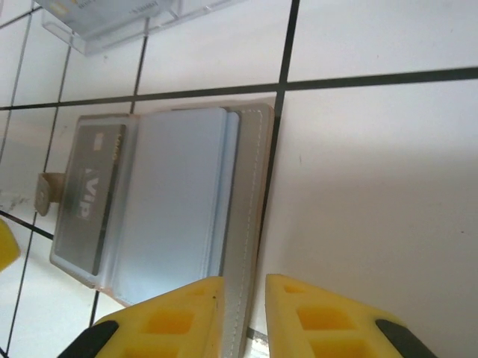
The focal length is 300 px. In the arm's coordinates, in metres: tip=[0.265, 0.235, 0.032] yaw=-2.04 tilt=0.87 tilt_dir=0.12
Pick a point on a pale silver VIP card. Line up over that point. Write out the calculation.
Pale silver VIP card: pixel (92, 173)
Spot straight below the gripper: (278, 283)
Error right in the image ≈ -0.115 m
Error up in the image ≈ 0.059 m
Image right, in the arm's axes = (cos(yaw), sin(yaw)) = (cos(-2.04), sin(-2.04)) = (-0.452, -0.892)
Image up, in the arm's axes = (-sin(yaw), cos(yaw)) = (0.892, -0.452)
Move = error right × image right + error up × image up = -0.115 × (-0.452, -0.892) + 0.059 × (0.892, -0.452) = (0.105, 0.076) m
Target = tip + move = (0.265, 0.235) + (0.105, 0.076) = (0.370, 0.311) m
Distance to move = √(0.105² + 0.076²) = 0.130 m
Already lined up (within 0.02 m)? 0.130 ≥ 0.02, so no
